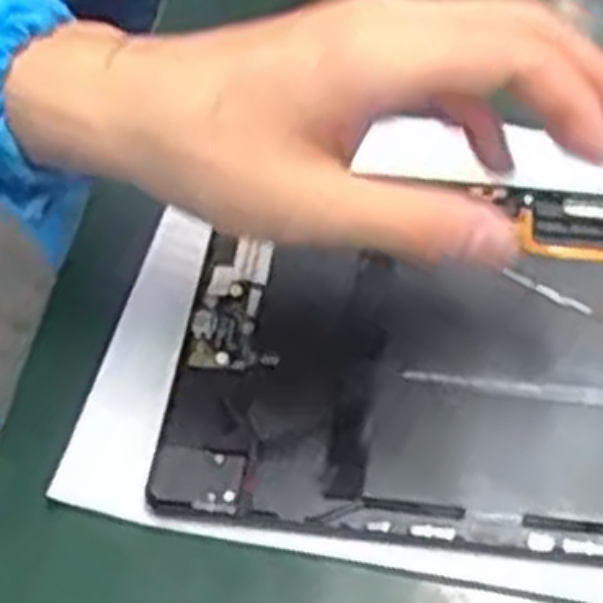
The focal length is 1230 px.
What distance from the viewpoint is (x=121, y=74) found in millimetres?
372

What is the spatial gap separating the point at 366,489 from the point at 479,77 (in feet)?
0.457

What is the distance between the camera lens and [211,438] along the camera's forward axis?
0.413 metres

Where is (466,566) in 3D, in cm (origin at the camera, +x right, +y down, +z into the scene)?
(5.2, 8.3, 38.4)

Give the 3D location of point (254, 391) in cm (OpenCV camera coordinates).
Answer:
(-1.6, 3.1, 42.5)

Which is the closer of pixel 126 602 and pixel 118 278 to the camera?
pixel 126 602

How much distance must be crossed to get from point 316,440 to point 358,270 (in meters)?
0.075

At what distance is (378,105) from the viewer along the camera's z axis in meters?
0.345

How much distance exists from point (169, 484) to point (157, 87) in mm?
127

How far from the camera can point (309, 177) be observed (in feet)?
1.152

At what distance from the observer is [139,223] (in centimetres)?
45.5

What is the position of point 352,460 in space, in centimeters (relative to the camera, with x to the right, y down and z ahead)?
(1.7, 5.3, 40.9)

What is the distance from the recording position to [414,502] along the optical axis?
395 millimetres

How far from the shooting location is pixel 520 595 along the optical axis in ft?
1.246

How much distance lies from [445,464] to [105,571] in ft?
0.375

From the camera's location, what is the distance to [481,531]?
0.389m

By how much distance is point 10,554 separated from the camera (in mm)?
391

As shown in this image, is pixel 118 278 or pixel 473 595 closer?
pixel 473 595

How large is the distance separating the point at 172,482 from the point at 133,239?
0.325ft

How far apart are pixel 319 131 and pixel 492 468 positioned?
0.130 metres

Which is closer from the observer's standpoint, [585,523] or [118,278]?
[585,523]
